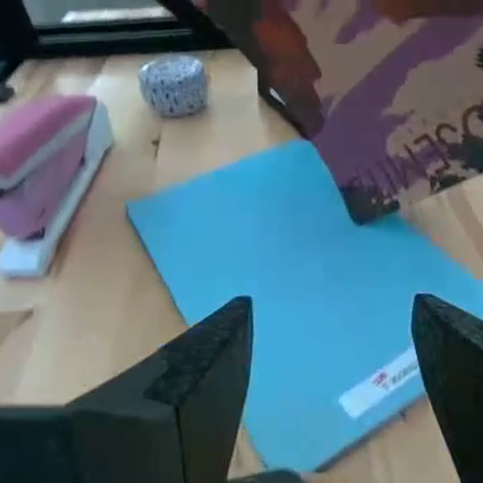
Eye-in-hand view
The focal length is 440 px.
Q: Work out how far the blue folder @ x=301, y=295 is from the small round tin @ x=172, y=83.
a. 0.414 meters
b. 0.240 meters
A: b
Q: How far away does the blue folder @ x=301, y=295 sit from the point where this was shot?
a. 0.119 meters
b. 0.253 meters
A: b
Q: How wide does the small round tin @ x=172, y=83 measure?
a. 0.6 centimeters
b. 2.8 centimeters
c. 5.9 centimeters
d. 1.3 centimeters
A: c
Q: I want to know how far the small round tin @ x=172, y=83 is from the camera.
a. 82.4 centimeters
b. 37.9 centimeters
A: b
